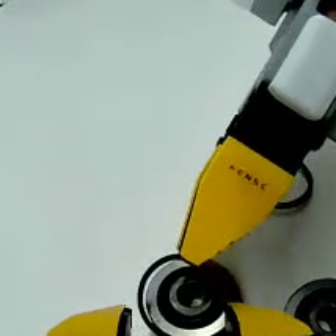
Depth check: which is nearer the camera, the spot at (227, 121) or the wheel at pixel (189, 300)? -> the wheel at pixel (189, 300)
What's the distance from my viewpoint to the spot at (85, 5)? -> ~53.8 cm
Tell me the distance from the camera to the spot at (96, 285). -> ~16.8 cm
